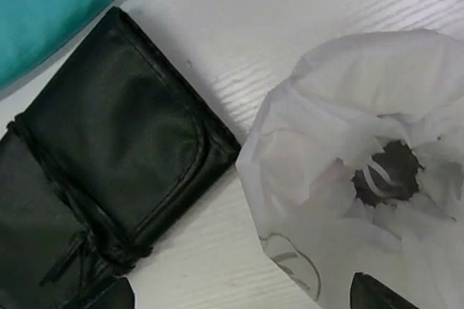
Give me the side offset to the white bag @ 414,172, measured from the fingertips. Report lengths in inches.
Right 2.7 inches

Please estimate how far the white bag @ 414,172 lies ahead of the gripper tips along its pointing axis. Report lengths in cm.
Approximately 5.7 centimetres

